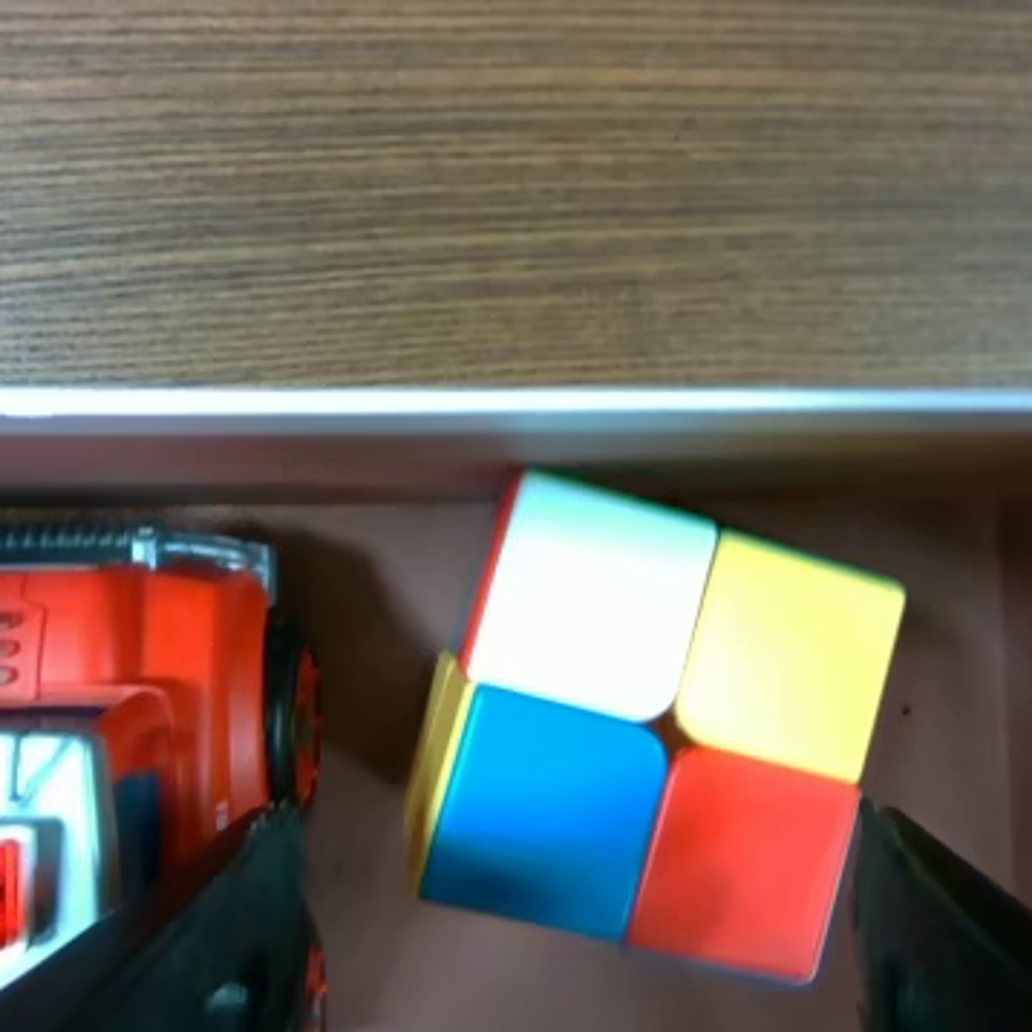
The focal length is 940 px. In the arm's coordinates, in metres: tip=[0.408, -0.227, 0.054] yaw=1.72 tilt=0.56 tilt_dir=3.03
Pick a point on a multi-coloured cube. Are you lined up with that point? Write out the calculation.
Multi-coloured cube: at (661, 624)
Where the gripper would land: (561, 828)
Offset right in the picture ≈ 0.012 m
Offset up in the picture ≈ 0.024 m
Picture right, in the arm's axes = (cos(yaw), sin(yaw)) = (cos(1.72), sin(1.72)) = (-0.149, 0.989)
Picture up, in the arm's axes = (-sin(yaw), cos(yaw)) = (-0.989, -0.149)
Move = offset right × picture right + offset up × picture up = 0.012 × (-0.149, 0.989) + 0.024 × (-0.989, -0.149) = (-0.026, 0.008) m
New position = tip + move = (0.408, -0.227) + (-0.026, 0.008) = (0.382, -0.219) m
Distance to move = √((-0.026)² + 0.008²) = 0.027 m
Lined up (within 0.02 m)? 0.027 ≥ 0.02, so no
